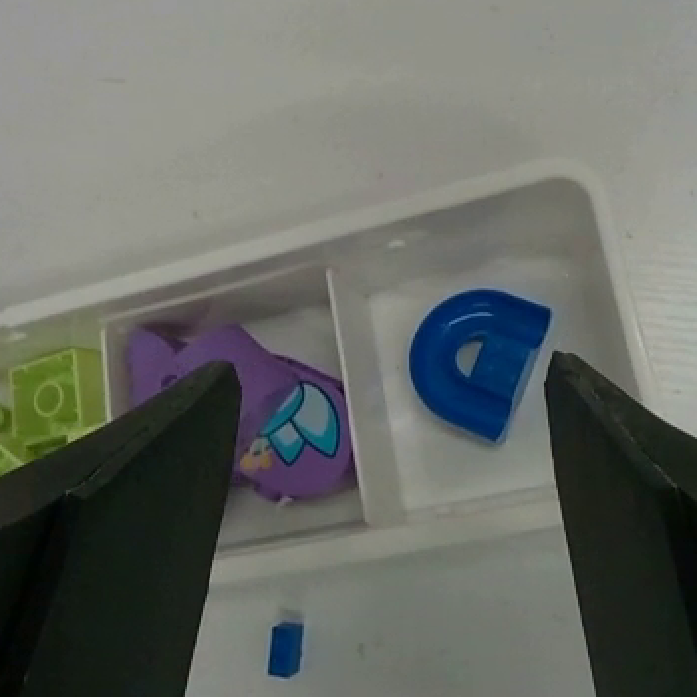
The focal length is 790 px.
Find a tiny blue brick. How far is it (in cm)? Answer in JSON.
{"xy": [288, 634], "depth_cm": 26.6}
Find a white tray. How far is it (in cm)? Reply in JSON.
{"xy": [332, 292], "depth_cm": 25.2}
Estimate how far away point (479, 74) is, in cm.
30.4
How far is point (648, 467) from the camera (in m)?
0.09
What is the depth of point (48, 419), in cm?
29.2
